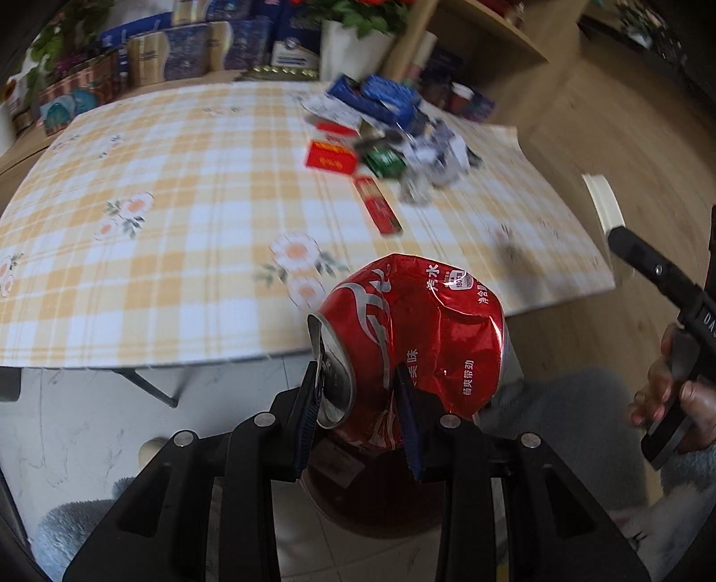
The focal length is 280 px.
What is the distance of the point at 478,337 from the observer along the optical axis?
0.112 metres

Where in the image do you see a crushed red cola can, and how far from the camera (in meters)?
[416,340], 0.115 meters

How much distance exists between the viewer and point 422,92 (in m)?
0.614

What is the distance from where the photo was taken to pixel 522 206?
0.415 m

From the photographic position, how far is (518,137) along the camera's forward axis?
0.686 m

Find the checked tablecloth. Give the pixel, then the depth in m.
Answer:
(179, 215), 0.199 m

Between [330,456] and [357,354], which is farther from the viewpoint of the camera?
[330,456]

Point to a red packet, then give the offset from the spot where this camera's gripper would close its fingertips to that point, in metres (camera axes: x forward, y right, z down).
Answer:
(334, 157), offset (0.139, -0.023, -0.186)

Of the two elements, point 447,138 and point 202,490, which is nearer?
point 202,490

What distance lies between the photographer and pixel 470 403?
11.3cm

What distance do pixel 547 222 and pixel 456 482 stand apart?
0.547m

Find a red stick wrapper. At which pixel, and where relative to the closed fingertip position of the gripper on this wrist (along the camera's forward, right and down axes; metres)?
(381, 208), offset (0.127, 0.025, -0.121)

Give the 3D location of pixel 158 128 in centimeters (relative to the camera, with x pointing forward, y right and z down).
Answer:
(25.8, -28.0, -23.9)

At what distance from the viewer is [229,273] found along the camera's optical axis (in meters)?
0.188

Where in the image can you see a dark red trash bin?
(381, 502)

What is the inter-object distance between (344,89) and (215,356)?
40.0cm

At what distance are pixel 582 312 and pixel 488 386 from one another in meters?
0.804

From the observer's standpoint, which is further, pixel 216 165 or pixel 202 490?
pixel 216 165

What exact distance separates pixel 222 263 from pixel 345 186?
155 millimetres

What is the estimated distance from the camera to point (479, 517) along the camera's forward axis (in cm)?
4.0

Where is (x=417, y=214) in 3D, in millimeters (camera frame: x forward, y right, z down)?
(288, 68, -91)

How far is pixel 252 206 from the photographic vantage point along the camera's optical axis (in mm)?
227
